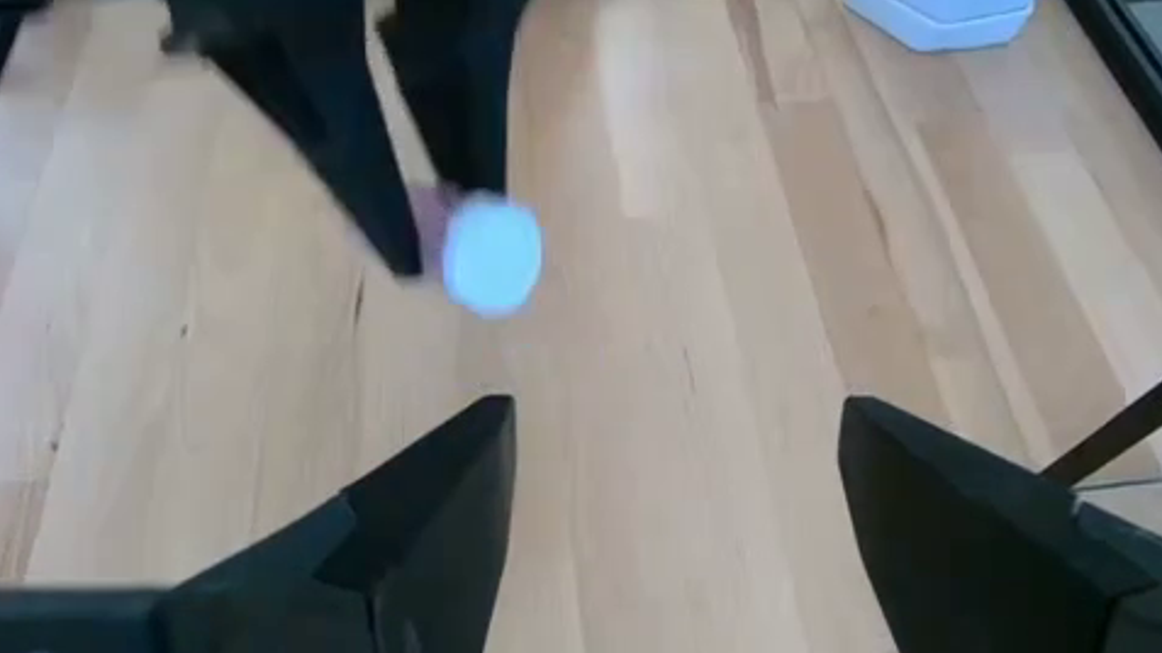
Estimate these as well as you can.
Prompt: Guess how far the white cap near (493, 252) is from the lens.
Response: 0.188 metres

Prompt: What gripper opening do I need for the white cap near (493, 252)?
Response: 0.023 metres

